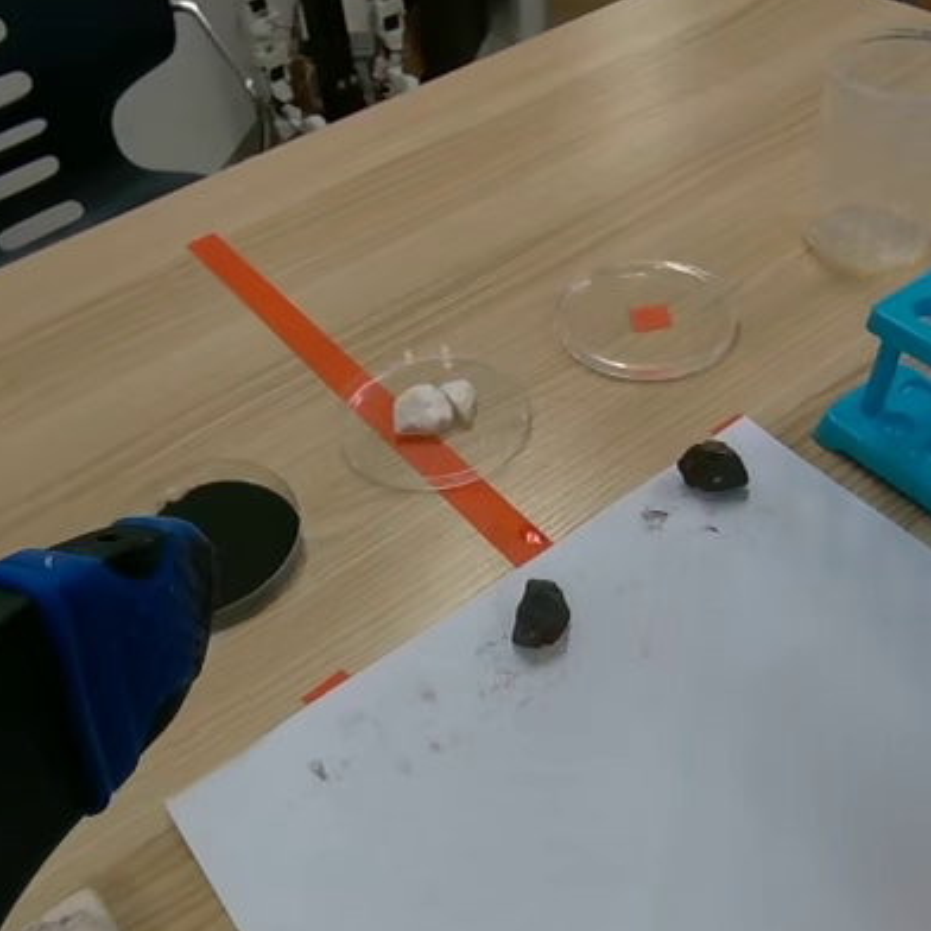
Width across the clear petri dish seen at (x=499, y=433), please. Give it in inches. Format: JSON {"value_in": 3.5}
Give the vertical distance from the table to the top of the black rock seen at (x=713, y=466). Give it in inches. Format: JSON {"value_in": 0.7}
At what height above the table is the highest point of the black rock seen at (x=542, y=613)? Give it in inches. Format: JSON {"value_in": 0.7}
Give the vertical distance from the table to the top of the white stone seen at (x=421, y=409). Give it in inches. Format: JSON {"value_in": 0.6}
